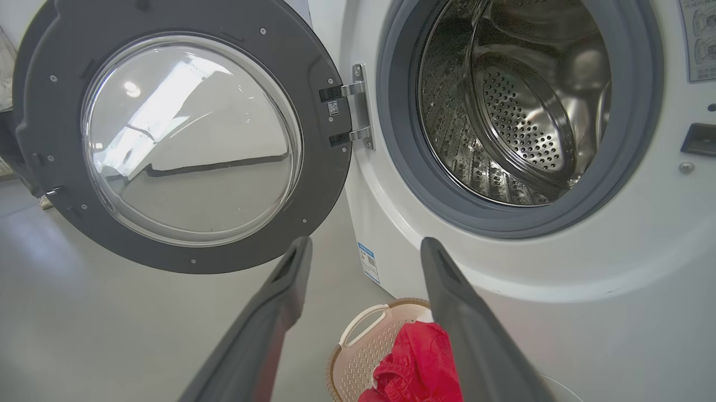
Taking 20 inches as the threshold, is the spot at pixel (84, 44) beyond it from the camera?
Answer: No
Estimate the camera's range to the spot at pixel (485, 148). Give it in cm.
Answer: Approx. 60.9 centimeters
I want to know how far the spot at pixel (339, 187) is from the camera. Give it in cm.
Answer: Approx. 49.5 centimeters
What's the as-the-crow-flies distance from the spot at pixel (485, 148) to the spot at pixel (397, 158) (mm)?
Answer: Approx. 283 millimeters
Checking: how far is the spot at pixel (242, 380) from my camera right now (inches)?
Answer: Approx. 2.1 inches
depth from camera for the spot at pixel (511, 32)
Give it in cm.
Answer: Approx. 49.7 centimeters
